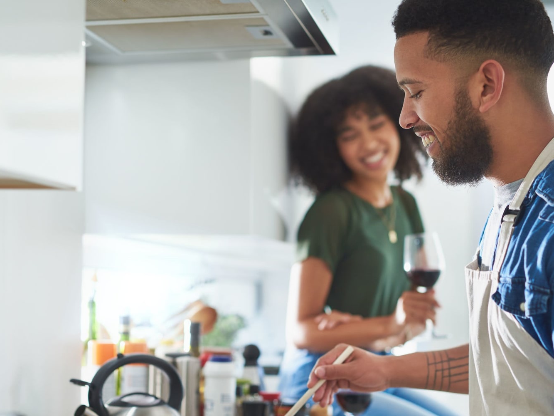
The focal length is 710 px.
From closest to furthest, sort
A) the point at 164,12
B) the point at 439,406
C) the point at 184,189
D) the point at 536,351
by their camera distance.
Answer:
1. the point at 536,351
2. the point at 164,12
3. the point at 184,189
4. the point at 439,406

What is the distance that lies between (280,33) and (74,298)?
2.27 feet

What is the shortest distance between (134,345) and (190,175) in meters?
0.40

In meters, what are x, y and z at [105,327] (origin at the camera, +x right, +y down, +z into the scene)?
(-0.49, 0.34, 2.01)

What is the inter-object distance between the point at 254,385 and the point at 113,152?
62cm

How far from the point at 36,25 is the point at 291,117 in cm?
169

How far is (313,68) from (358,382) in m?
2.14

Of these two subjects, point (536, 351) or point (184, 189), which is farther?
point (184, 189)

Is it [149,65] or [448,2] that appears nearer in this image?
[448,2]

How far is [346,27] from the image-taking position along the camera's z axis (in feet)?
10.0

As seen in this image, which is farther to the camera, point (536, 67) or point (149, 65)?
point (149, 65)

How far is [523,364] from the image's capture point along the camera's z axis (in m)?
0.93

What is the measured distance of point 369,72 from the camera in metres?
2.33

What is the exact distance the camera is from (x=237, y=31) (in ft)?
4.37

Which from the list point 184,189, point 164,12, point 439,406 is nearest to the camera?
point 164,12

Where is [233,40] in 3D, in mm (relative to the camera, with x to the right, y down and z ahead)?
(-87, -333, 1406)

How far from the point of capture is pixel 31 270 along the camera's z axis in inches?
50.7

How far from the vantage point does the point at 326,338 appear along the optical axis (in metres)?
1.93

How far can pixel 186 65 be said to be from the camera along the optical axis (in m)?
1.59

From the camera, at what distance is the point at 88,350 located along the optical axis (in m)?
1.62

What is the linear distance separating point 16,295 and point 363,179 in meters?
1.32

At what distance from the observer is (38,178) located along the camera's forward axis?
65cm

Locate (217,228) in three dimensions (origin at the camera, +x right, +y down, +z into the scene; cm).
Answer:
(-13, 5, 159)
